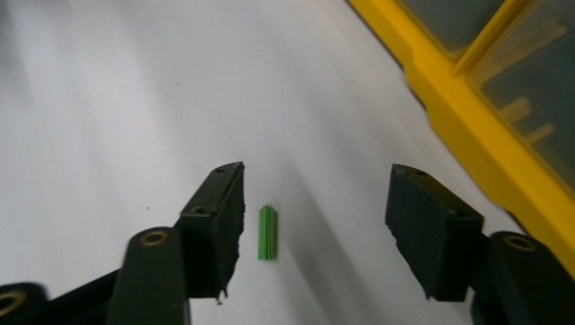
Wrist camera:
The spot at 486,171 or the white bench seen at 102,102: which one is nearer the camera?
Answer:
Going with the spot at 486,171.
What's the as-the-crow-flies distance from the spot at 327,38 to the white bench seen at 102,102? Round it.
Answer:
It comes to 14 centimetres.
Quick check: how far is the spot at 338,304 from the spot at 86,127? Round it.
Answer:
Around 17 centimetres.
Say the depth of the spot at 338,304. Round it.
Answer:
13 centimetres from the camera.
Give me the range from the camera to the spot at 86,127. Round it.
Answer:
17 centimetres, roughly.
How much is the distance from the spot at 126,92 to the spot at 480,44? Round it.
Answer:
That's roughly 18 centimetres.
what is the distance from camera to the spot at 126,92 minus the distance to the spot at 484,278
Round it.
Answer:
11 centimetres.
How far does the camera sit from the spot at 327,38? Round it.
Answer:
18 centimetres from the camera.
